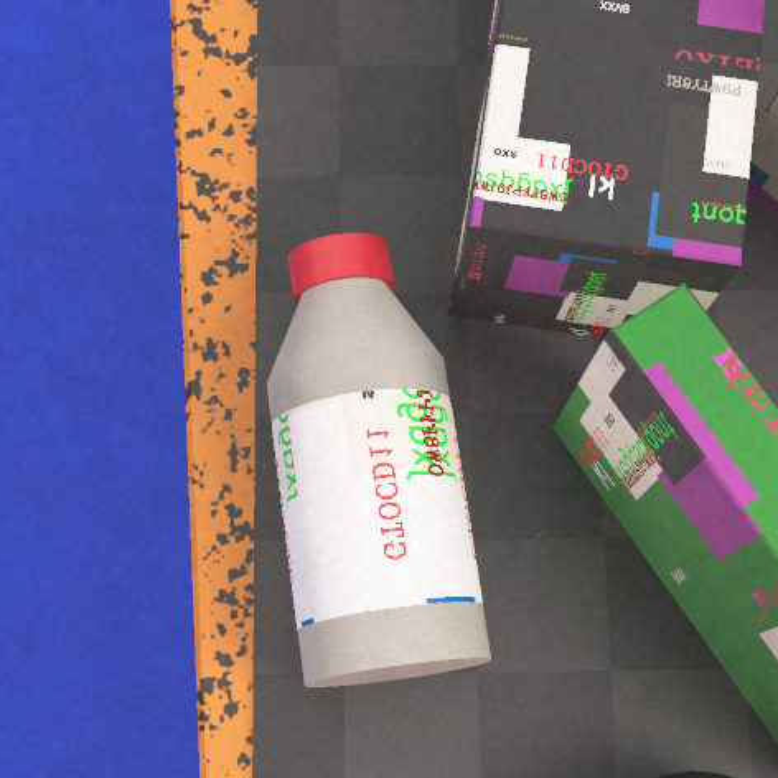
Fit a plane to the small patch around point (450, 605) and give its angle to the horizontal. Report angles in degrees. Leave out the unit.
37
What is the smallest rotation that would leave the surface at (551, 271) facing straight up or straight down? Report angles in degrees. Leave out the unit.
90
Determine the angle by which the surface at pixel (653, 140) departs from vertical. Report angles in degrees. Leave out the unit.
90
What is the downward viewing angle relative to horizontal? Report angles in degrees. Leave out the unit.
75
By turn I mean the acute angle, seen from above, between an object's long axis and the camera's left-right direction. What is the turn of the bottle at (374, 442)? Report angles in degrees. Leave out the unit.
82
